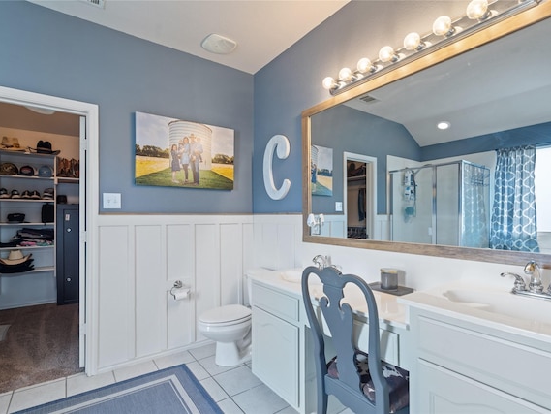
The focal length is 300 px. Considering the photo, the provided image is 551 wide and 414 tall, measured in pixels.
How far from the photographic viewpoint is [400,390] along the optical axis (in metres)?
1.29

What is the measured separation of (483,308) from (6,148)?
4.92 metres

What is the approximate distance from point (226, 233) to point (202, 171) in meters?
0.63

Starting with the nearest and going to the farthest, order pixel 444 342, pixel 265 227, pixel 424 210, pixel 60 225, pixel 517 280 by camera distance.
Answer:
pixel 444 342
pixel 517 280
pixel 424 210
pixel 265 227
pixel 60 225

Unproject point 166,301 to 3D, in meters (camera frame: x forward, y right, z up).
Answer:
(2.53, -0.93, -0.80)

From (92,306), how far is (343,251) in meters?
1.90

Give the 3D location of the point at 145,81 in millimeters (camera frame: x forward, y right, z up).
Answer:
(2487, -1087, 1047)

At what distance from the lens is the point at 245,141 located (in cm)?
304

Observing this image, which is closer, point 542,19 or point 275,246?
point 542,19

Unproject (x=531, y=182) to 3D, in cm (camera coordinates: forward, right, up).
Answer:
(127, 108, 10)

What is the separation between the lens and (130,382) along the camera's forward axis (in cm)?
212

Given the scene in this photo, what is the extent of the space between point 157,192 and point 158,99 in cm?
80

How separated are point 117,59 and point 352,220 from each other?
221 centimetres

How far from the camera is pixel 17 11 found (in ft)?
6.55

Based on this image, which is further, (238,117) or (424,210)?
(238,117)

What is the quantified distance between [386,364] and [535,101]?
1355 mm

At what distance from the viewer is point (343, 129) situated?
83.5 inches

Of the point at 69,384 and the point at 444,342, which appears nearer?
the point at 444,342

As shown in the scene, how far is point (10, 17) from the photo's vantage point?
6.46 ft

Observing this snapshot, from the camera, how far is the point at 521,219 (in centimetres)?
128

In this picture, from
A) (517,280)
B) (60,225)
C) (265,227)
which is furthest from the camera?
(60,225)

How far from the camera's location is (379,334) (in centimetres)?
120

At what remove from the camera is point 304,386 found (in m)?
1.66
